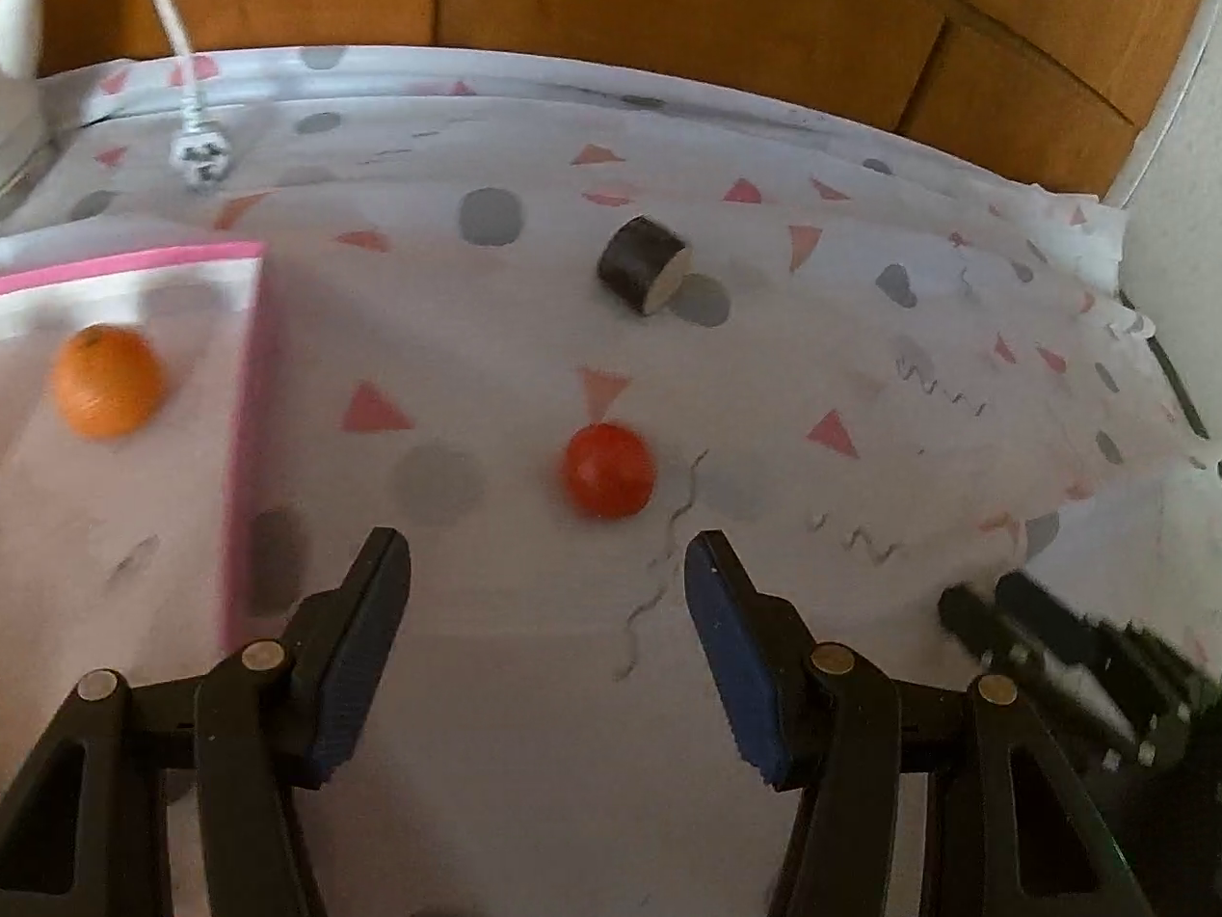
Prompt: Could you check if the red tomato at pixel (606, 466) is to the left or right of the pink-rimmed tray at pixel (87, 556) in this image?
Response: Right

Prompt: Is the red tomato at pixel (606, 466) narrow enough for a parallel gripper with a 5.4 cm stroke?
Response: Yep

